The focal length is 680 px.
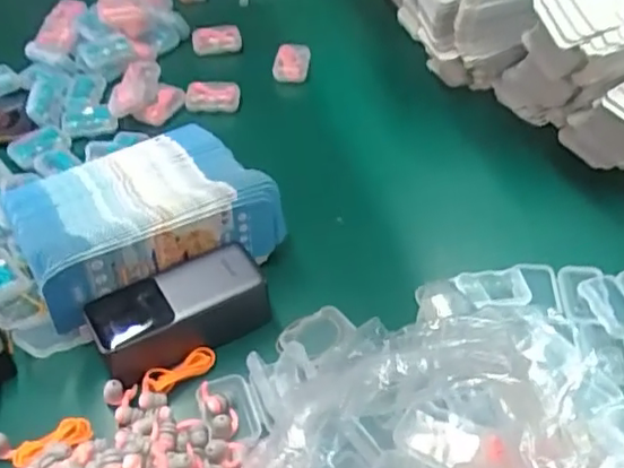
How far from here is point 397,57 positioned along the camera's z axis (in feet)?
2.65

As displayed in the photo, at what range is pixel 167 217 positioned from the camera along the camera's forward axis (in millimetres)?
524

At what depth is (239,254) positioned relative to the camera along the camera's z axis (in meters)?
0.53

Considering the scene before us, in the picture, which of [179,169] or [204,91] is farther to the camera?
[204,91]

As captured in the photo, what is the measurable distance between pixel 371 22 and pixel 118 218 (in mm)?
450

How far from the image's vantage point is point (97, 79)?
76.4 cm

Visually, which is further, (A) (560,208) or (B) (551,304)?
(A) (560,208)

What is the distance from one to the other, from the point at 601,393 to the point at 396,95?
0.42m

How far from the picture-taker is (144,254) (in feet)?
1.66

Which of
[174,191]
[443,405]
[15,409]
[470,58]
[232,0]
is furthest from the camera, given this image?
[232,0]

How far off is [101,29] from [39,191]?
1.035 ft

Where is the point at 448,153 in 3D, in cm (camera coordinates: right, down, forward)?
(15.2, -8.9, 77.2)

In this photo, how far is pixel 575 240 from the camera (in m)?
0.70

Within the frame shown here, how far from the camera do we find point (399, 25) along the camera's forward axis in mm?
818

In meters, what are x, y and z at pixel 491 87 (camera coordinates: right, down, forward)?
(0.186, -0.150, 0.722)

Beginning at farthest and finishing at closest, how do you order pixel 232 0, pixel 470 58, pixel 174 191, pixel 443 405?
pixel 232 0 → pixel 470 58 → pixel 174 191 → pixel 443 405

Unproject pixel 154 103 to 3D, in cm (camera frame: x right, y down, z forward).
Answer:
(-16.4, -13.5, 72.4)

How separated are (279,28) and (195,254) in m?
0.41

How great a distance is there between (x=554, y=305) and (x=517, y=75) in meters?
0.25

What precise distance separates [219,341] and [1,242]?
0.763ft

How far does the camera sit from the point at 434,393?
17.45 inches

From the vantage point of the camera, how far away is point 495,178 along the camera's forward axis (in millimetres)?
751

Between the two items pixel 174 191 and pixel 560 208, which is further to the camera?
pixel 560 208
